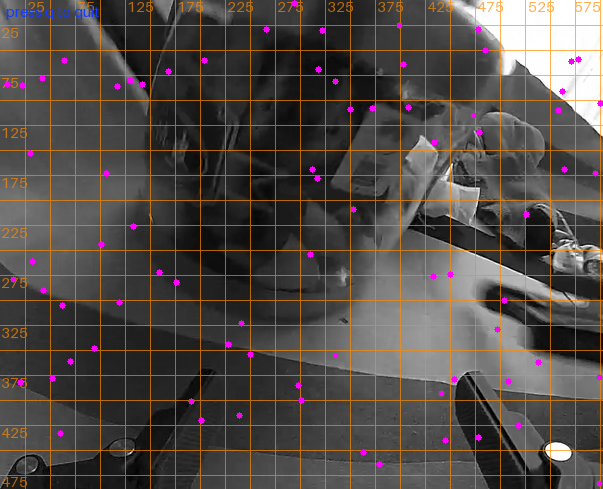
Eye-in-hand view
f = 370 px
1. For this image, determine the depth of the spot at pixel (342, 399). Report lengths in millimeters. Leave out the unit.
117
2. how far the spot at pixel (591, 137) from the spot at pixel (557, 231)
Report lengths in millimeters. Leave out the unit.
164
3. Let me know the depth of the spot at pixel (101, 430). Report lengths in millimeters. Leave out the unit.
84
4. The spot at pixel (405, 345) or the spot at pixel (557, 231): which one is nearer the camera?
spot at pixel (405, 345)
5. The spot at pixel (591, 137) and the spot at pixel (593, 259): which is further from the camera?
spot at pixel (591, 137)
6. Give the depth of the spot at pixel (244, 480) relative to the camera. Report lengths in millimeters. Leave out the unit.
86
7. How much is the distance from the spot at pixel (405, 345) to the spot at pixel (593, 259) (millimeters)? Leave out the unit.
288
